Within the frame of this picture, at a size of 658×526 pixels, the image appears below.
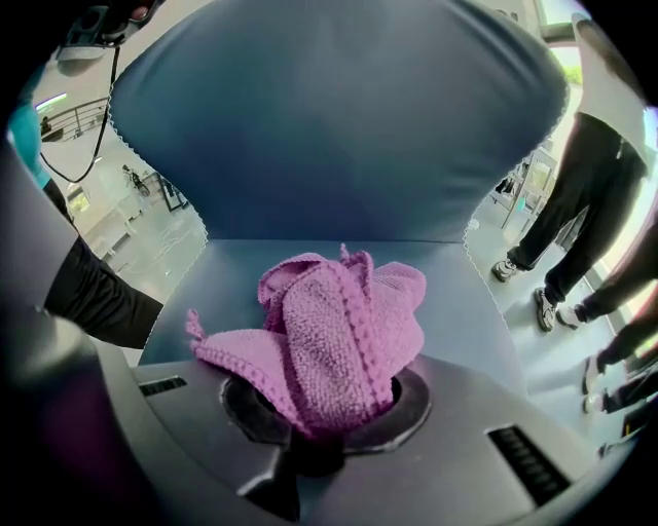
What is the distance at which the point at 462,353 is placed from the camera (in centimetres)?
9.4

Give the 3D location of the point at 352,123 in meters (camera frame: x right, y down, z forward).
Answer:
(0.018, -0.113, 0.104)

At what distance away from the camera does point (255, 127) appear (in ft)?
0.344

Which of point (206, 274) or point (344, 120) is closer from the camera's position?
point (344, 120)

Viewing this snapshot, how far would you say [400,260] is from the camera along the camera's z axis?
0.529 feet

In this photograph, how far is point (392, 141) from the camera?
110 millimetres

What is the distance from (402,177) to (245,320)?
0.200 metres

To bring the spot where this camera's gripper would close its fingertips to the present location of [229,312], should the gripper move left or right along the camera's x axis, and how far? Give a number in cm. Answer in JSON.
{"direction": "left", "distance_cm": 9.1}

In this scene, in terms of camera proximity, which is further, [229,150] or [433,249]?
[433,249]

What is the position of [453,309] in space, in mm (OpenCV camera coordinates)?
(116, 47, 120)

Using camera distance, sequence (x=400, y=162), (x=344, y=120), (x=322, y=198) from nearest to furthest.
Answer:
(x=344, y=120), (x=400, y=162), (x=322, y=198)

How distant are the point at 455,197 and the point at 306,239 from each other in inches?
7.12

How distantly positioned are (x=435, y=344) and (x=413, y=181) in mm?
150

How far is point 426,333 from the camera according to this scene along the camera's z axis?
0.363 ft

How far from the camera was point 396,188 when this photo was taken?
13.9 cm

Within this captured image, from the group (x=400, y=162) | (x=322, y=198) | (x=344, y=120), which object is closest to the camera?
(x=344, y=120)

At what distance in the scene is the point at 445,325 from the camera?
112 mm

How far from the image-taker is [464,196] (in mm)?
135

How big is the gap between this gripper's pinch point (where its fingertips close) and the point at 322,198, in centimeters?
12.5

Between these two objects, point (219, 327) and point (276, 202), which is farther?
point (276, 202)

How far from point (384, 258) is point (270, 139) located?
163 mm

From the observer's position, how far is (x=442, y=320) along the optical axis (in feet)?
0.380

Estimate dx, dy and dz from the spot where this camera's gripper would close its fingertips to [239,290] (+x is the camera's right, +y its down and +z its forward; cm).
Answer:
(-9.0, -2.1, 4.1)

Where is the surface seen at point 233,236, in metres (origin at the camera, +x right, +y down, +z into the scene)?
(-0.136, -0.032, 0.195)

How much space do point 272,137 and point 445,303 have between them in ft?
0.727

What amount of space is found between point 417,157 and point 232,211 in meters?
0.210
